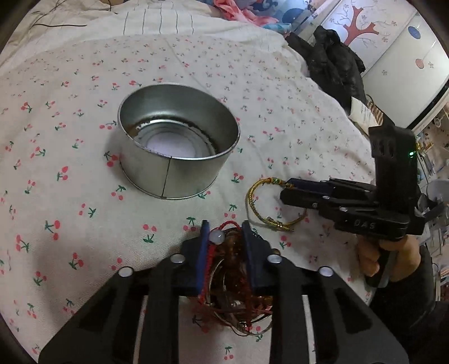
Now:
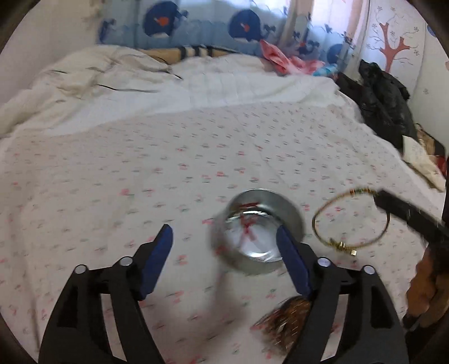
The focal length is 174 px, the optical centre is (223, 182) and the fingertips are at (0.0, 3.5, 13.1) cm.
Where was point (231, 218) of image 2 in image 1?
[139, 126]
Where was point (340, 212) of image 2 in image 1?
[279, 133]
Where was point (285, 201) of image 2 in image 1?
[209, 98]
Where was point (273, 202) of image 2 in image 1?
[194, 106]
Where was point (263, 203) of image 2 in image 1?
[182, 109]
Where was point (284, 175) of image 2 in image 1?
[212, 88]
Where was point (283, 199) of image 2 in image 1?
[206, 96]
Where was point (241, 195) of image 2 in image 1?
[148, 89]
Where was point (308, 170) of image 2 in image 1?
[241, 90]
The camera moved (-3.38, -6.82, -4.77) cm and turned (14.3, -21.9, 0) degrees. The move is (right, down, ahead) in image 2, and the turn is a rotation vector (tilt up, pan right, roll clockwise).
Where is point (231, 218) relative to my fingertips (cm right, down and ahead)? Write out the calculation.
Match in image 1: (139, 126)
Lens distortion: too large to triangulate
Depth ≈ 22.3 cm
Right of the camera = (x − centre x) × depth / focal length = (231 − 223) × 22.3 / 174 = 1.0 cm
Down from the camera = (y − centre y) × depth / focal length = (218 − 182) × 22.3 / 174 = 4.6 cm
From the fingertips = (right, down, depth) − fingertips = (1.0, 4.6, 22.3) − (0.0, 3.5, 13.1) = (1.0, 1.1, 9.2) cm
Between the fingers? no
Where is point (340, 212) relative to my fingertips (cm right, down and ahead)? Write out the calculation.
Match in image 1: (279, 133)
Lens distortion: too large to triangulate
Depth ≈ 24.4 cm
Right of the camera ≈ 20.0 cm
Down from the camera ≈ 5.2 cm
From the fingertips = (right, down, depth) − fingertips = (20.0, 5.2, 24.4) − (0.0, 3.5, 13.1) = (20.0, 1.7, 11.3) cm
Between the fingers? no
